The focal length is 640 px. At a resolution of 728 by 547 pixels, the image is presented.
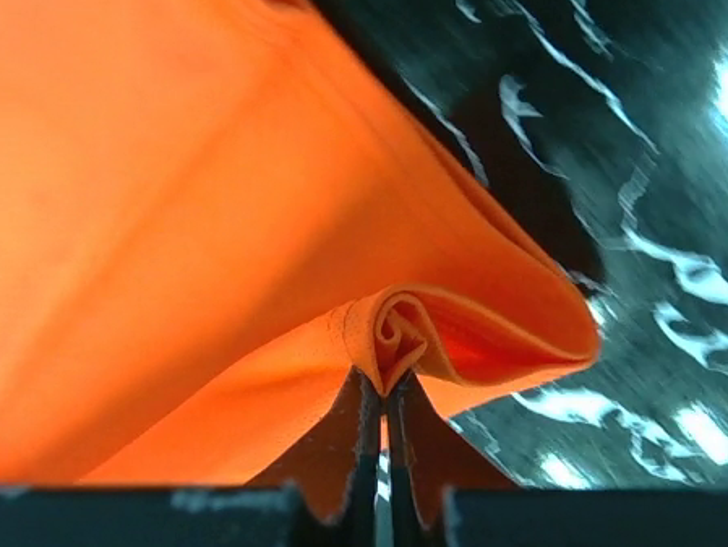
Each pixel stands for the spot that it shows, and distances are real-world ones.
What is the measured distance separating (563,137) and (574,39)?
0.92 inches

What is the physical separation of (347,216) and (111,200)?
0.268 feet

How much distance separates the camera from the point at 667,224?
16.0cm

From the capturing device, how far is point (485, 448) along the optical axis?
23.3cm

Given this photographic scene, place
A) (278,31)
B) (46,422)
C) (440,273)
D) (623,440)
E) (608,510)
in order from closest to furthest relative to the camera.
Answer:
(608,510) → (278,31) → (440,273) → (623,440) → (46,422)

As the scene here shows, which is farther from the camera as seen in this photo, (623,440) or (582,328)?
(623,440)

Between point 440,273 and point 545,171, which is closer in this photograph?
point 545,171

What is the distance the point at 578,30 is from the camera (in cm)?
14.1

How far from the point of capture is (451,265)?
185 millimetres

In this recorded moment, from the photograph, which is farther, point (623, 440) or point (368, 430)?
point (623, 440)

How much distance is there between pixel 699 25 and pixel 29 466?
1.186 ft

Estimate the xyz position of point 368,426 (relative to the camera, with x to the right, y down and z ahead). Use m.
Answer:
(0.001, 0.025, 0.102)

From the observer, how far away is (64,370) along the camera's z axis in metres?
0.278

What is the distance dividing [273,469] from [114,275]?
168mm

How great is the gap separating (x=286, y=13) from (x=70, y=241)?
0.124 metres

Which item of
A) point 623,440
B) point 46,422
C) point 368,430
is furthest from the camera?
point 46,422

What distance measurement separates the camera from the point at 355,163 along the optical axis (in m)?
0.178

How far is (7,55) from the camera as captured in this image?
193 millimetres

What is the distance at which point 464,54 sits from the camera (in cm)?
15.2

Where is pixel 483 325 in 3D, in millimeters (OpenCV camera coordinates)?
(33, 14, 172)

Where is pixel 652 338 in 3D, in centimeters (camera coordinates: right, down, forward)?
(8.4, 1.9, 18.1)

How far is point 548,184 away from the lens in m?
0.164

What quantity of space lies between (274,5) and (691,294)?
13.1 cm
